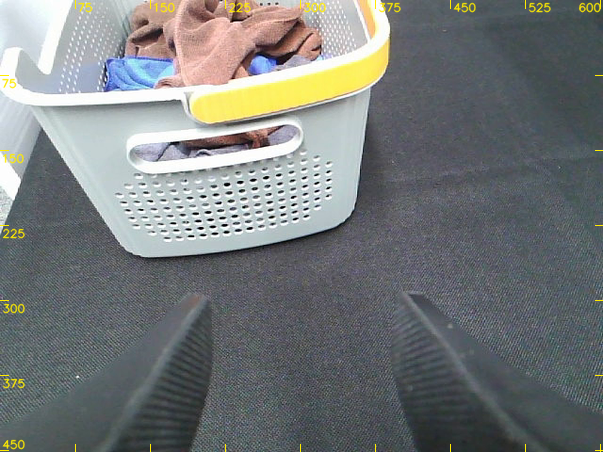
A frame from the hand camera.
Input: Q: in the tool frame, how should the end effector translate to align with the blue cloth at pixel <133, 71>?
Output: 16.8 centimeters to the left / 3.0 centimeters up.
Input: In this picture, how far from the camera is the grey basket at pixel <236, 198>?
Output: 37.2 centimeters.
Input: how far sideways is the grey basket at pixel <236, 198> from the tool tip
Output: 4.7 centimeters to the left.
